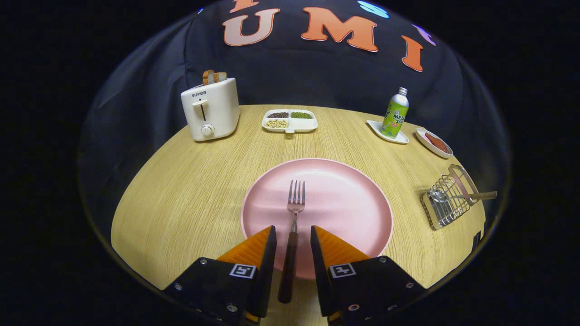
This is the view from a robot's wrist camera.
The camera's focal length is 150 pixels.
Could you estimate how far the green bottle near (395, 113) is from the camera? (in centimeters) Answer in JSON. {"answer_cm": 32.9}
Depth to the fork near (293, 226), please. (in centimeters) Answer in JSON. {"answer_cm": 16.2}
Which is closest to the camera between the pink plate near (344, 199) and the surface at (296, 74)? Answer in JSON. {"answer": "pink plate near (344, 199)"}
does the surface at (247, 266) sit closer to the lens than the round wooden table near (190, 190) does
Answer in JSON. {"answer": true}
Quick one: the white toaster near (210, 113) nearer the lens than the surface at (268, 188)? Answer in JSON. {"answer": false}
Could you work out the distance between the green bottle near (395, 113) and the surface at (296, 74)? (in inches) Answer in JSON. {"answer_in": 18.5}
